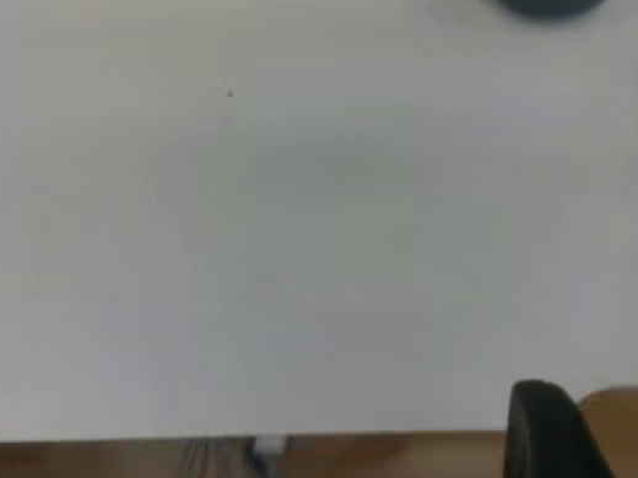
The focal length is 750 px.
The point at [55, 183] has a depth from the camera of 523 mm.
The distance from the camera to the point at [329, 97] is 528 mm.
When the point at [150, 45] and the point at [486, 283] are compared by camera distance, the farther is the point at [150, 45].
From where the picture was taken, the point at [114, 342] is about 484 mm away.
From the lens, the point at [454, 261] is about 482 mm away.
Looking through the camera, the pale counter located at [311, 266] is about 489 mm away.
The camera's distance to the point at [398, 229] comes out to 492 mm.
